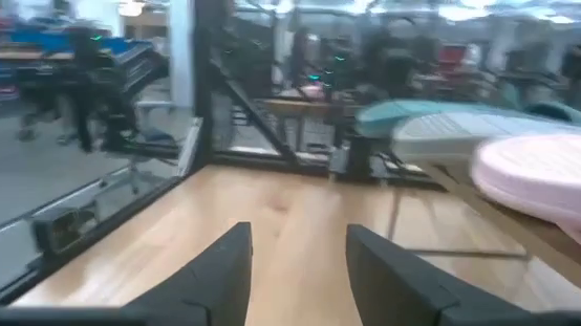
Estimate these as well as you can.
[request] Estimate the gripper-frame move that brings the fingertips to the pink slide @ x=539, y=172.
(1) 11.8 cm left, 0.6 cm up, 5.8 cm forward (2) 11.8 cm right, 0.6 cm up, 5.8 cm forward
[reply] 2
